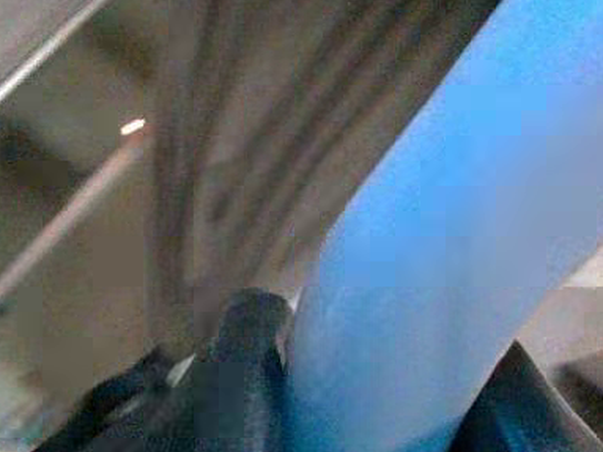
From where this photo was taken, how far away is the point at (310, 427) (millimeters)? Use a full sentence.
The z-distance from the camera to the point at (310, 427) is 66mm.

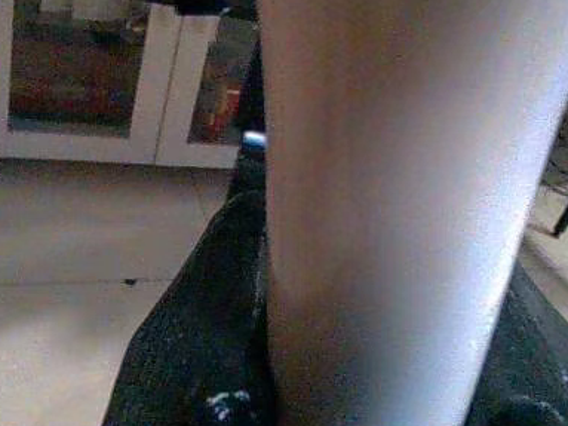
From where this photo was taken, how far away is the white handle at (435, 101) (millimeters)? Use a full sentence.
The z-distance from the camera to the white handle at (435, 101) is 52mm.

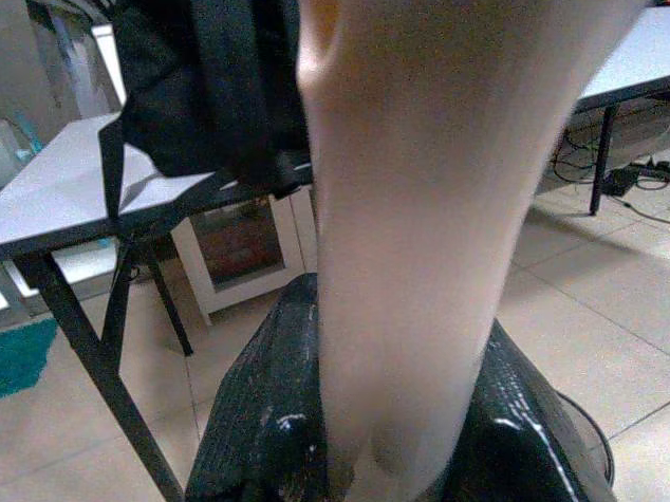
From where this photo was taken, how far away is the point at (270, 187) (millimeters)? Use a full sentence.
The z-distance from the camera to the point at (270, 187) is 384mm.

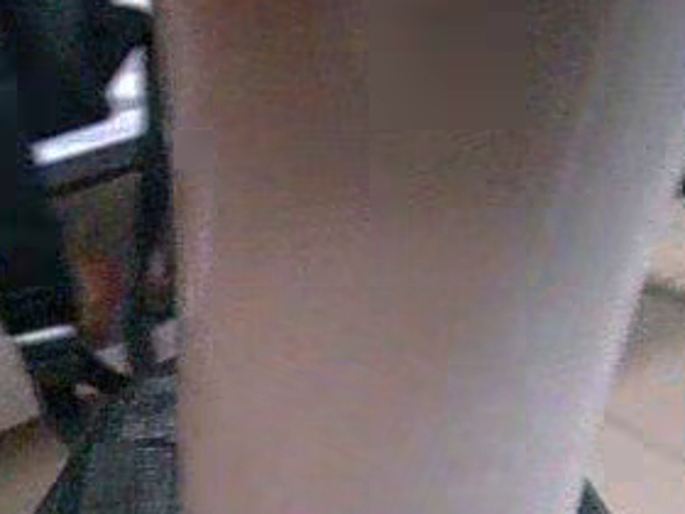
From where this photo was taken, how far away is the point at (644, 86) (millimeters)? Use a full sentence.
The z-distance from the camera to the point at (644, 86) is 54mm.

